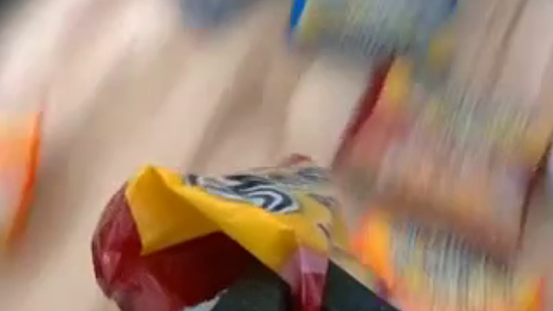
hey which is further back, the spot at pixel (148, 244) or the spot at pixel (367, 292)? spot at pixel (148, 244)
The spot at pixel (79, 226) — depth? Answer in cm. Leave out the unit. 40.2
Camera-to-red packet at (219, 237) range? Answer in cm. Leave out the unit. 10.8
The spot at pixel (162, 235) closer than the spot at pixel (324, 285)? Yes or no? No
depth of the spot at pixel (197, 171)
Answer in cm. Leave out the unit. 43.0
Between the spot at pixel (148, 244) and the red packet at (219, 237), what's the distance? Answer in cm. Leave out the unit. 1.5
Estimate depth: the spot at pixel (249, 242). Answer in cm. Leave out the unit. 9.7
